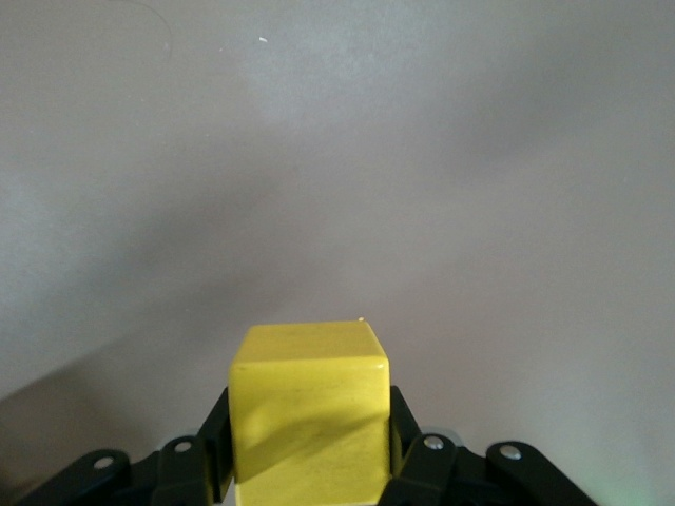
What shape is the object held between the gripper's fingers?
It is shaped like a cube or block with slightly rounded edges.
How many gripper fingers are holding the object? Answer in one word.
Two
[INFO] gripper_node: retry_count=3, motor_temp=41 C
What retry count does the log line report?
The log line reports a retry count of 3.
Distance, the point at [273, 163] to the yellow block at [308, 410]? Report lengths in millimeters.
277 millimeters
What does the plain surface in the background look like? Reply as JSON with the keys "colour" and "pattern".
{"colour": "grey", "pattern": "plain"}
